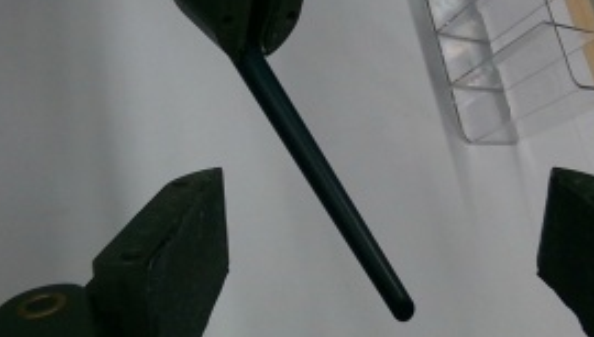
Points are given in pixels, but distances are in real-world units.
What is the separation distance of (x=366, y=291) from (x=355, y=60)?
13.9 cm

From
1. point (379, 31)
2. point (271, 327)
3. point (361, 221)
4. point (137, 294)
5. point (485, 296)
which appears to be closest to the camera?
point (137, 294)

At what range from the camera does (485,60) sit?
29.3cm

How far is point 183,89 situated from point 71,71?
0.048m

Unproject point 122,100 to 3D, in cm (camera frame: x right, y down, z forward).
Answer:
(-7.8, -3.1, 22.4)

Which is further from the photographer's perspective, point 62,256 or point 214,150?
point 214,150

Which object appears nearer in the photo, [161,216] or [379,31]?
[161,216]

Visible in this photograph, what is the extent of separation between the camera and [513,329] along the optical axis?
28.0 centimetres

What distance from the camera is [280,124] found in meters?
0.116

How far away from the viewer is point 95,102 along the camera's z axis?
8.61 inches

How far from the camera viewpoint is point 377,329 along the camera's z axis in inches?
9.48

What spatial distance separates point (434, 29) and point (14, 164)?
0.269 metres

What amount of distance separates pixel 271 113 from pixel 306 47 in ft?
0.569

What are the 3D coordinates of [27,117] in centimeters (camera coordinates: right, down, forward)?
(-10.9, -2.1, 20.5)

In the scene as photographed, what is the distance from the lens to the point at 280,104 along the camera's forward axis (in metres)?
0.116

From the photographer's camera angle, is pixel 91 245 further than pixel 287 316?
No

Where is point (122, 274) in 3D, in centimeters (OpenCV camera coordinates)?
(-2.3, 1.4, 6.6)

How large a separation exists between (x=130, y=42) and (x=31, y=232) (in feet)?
0.317

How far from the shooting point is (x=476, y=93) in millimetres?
300

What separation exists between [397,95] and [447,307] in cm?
13.2

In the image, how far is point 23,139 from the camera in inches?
7.95

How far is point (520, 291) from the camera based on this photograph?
0.957ft

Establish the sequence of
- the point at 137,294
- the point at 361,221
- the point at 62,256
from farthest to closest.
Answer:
1. the point at 62,256
2. the point at 361,221
3. the point at 137,294
